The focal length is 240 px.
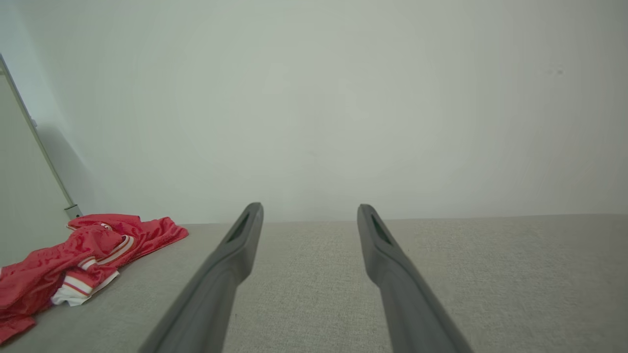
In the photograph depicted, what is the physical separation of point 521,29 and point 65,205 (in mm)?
1538

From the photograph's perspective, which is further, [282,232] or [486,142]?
[486,142]

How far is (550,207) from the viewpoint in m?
0.56

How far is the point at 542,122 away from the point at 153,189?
1200 millimetres

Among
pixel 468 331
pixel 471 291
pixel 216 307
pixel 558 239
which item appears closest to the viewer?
pixel 216 307

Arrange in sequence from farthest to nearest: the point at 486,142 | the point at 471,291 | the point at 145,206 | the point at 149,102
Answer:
the point at 145,206 > the point at 149,102 > the point at 486,142 > the point at 471,291

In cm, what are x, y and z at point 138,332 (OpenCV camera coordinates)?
(-21.0, 16.3, 28.0)

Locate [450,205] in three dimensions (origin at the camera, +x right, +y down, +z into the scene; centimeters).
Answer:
(35.7, 2.4, 62.9)

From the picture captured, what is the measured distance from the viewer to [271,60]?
2.048ft

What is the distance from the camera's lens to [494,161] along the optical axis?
0.56 meters

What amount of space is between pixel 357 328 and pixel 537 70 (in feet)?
2.02

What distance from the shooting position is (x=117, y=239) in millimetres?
425

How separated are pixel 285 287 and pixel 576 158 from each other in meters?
0.68

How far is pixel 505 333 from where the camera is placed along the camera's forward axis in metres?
0.20

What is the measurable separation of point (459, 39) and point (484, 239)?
433 mm

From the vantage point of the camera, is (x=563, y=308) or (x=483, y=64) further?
(x=483, y=64)

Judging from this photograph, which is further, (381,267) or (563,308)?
(563,308)

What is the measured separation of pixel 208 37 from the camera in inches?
25.37

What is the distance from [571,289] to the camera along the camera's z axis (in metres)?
0.22

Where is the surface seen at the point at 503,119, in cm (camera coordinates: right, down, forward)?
(42.0, -17.1, 52.2)

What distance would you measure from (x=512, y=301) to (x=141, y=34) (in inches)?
40.21

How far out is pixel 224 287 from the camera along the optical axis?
7.7 cm

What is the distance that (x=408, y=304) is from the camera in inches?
2.69
